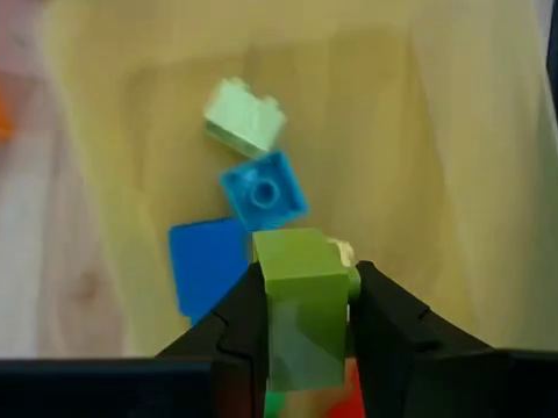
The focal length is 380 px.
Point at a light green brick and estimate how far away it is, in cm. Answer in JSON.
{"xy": [301, 296], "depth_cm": 8.5}
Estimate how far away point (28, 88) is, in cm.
17.5
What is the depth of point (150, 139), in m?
0.187
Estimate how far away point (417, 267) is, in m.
0.217
